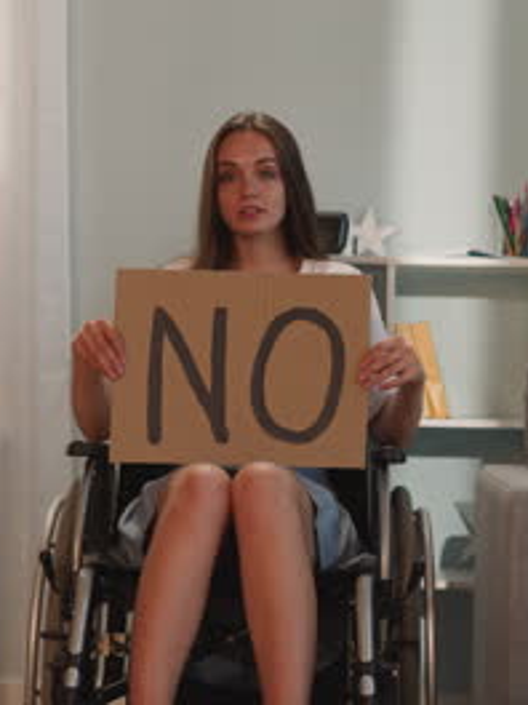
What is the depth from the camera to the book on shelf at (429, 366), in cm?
356.4
